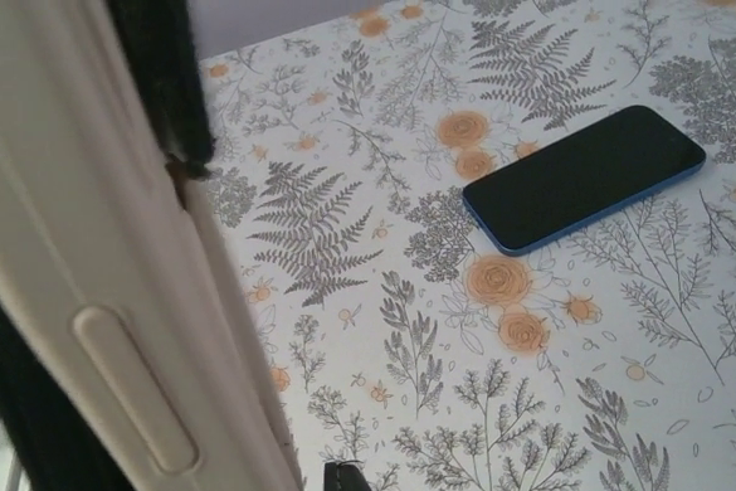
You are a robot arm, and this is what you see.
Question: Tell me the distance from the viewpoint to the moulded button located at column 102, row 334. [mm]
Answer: Roughly 41 mm.

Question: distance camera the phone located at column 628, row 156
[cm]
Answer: Roughly 37.0 cm.

